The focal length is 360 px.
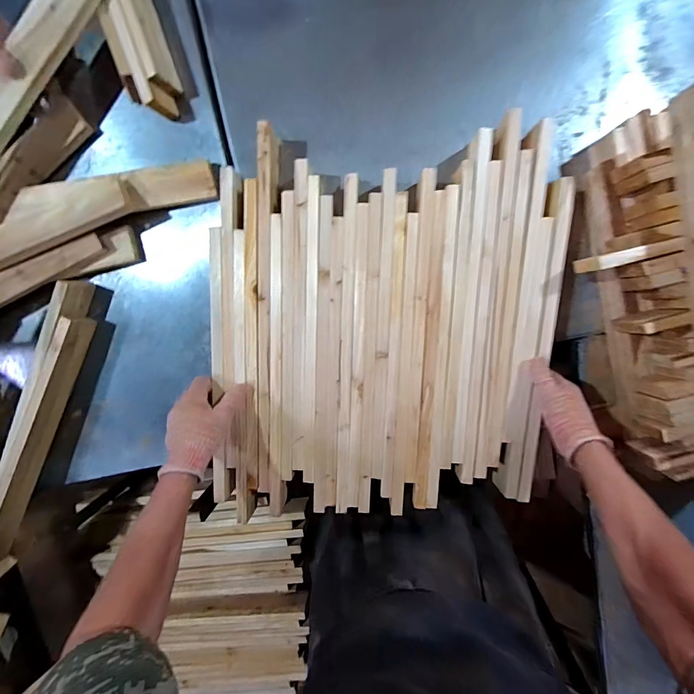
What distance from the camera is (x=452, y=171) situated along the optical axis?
583 millimetres

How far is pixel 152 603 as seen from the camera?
1.277ft

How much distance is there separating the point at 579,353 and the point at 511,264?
8.56 inches

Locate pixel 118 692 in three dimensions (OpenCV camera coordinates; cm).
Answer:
(-16.5, 24.9, 25.7)

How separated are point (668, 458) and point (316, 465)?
0.50 m

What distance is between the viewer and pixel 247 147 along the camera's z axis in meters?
0.59

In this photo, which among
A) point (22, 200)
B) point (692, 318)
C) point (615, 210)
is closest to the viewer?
point (692, 318)

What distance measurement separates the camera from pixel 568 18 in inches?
21.13

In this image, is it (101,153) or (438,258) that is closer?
(438,258)

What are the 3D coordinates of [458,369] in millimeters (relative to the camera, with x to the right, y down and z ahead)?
(175, 35, 559)

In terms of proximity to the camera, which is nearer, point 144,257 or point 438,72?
point 438,72

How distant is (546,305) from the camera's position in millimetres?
537

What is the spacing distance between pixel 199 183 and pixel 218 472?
47.4cm

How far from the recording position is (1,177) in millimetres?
575

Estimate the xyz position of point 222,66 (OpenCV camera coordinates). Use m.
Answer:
(-0.202, -0.455, 0.578)

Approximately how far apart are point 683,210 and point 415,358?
1.257 ft

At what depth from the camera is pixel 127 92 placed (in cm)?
57.4

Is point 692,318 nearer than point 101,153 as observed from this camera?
Yes

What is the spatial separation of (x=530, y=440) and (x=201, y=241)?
24.83 inches

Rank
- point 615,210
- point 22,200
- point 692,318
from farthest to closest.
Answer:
point 22,200, point 615,210, point 692,318

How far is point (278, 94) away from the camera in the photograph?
0.59 m

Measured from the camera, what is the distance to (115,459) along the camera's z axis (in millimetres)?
659

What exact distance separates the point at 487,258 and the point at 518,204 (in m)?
0.09
